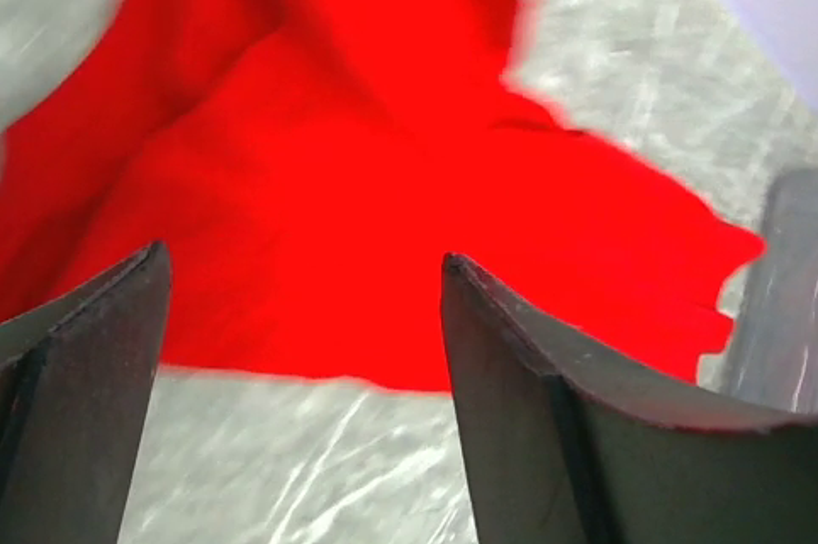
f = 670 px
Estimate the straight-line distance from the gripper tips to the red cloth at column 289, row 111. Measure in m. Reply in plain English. The straight-line distance between the gripper tips and the red cloth is 0.154 meters.
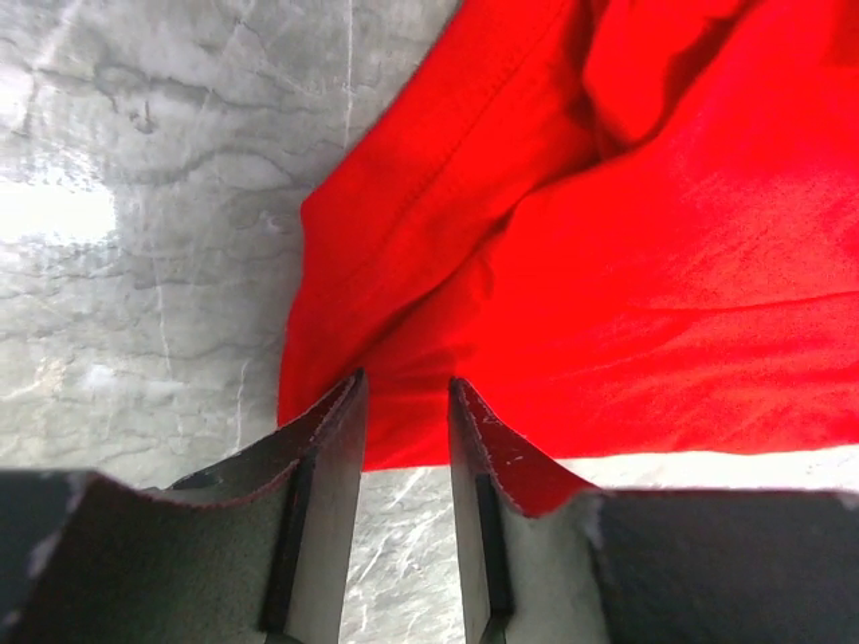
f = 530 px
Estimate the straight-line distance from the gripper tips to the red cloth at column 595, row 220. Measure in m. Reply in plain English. The straight-line distance between the gripper tips and the red cloth is 0.071 meters.
